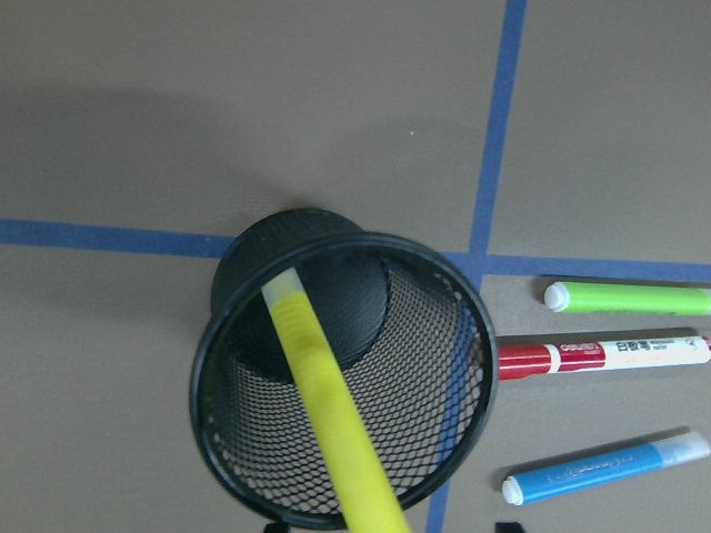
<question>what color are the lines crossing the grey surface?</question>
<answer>The lines are blue.</answer>
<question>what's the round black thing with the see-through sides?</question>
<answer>It's a mesh pen holder.</answer>
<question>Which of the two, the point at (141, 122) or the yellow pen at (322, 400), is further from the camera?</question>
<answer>The point at (141, 122)</answer>
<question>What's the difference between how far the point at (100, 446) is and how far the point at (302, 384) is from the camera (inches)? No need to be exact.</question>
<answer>3 inches</answer>
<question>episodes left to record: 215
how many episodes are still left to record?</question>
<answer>There are 215 episodes left to record.</answer>
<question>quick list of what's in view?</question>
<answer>mesh pen holder, yellow, green, red and blue markers, blue lines on a grey surface</answer>
